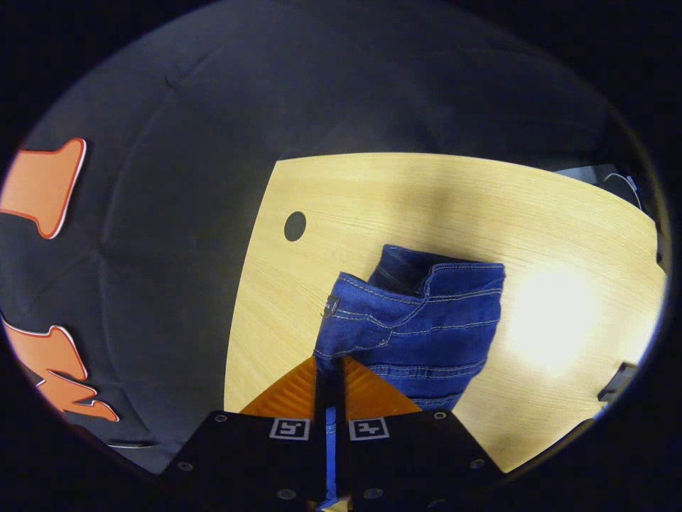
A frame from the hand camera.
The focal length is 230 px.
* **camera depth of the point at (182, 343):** 36cm.
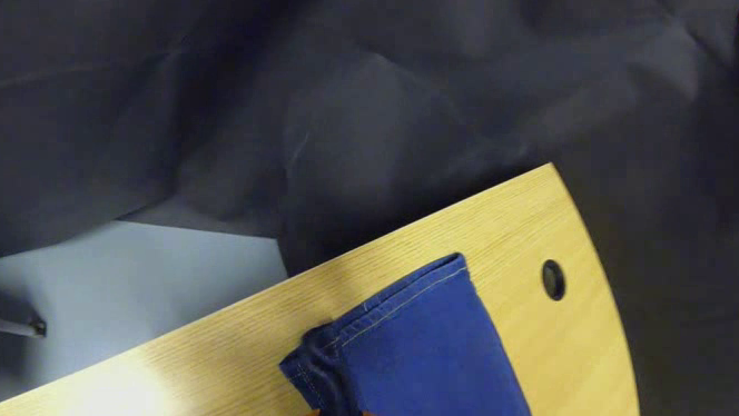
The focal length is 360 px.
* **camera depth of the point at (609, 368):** 44cm.
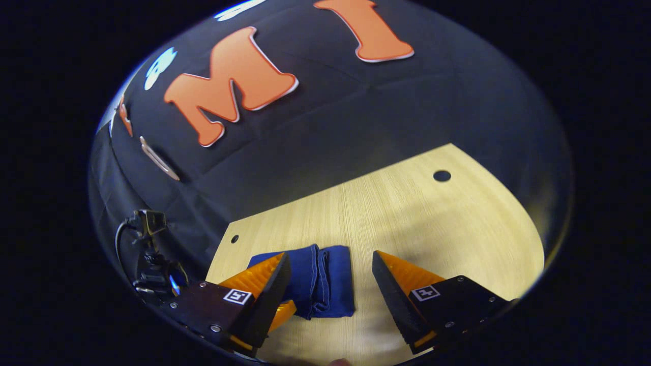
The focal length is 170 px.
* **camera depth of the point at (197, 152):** 42cm.
